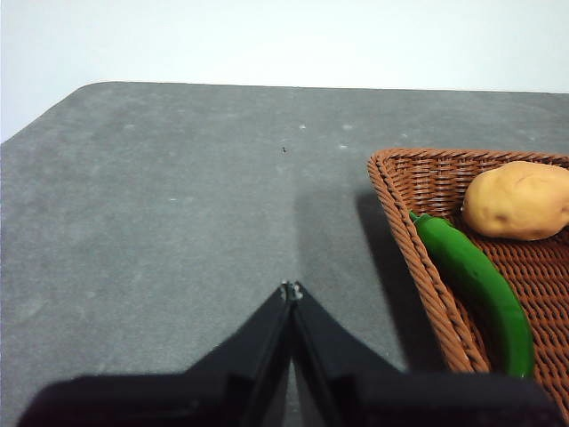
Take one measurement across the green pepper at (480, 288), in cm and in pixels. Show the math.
Actual span: about 3.2 cm
Edge pixels: (460, 300), (502, 277)
Span in pixels = sqrt((502 - 460)^2 + (300 - 277)^2) = 48 px
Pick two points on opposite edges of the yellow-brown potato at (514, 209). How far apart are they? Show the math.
Actual span: about 6.4 cm
Edge pixels: (514, 161), (514, 238)
Span in pixels = 238 - 161 = 77 px
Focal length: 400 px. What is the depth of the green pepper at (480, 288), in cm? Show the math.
Depth = focal length * actual span / span in pixels = 400 * 3.2 / 48 = 26.7 cm
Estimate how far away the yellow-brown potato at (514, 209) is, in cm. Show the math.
Depth = focal length * actual span / span in pixels = 400 * 6.4 / 77 = 33.2 cm
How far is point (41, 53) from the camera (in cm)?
68.6
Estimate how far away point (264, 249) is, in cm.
34.0
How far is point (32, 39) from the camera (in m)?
0.672
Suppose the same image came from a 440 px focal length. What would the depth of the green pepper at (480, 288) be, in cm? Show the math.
Depth = focal length * actual span / span in pixels = 440 * 3.2 / 48 = 29.3 cm
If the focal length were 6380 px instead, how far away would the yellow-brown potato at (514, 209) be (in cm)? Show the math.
Depth = focal length * actual span / span in pixels = 6380 * 6.4 / 77 = 530.3 cm
